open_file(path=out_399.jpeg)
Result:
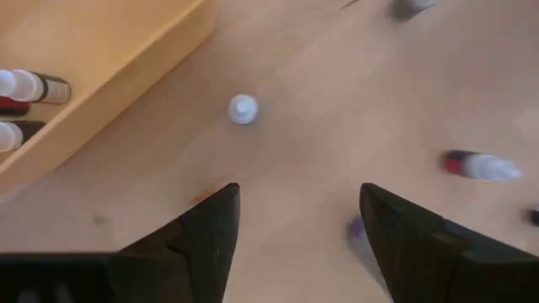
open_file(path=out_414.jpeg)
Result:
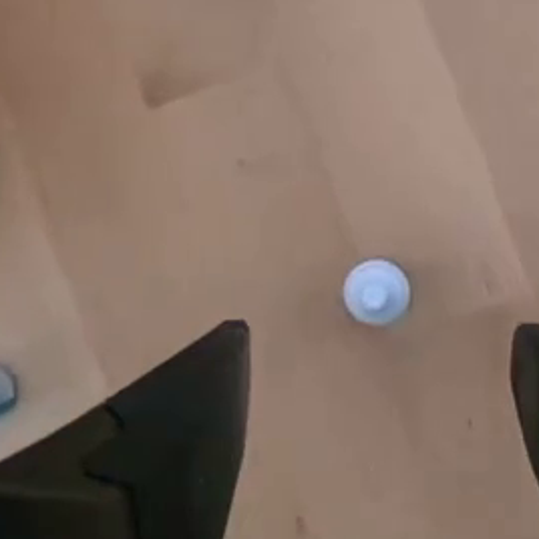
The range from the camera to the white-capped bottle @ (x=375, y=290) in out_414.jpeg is 17.1 cm.
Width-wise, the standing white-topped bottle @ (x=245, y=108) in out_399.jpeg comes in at 1.8 cm.
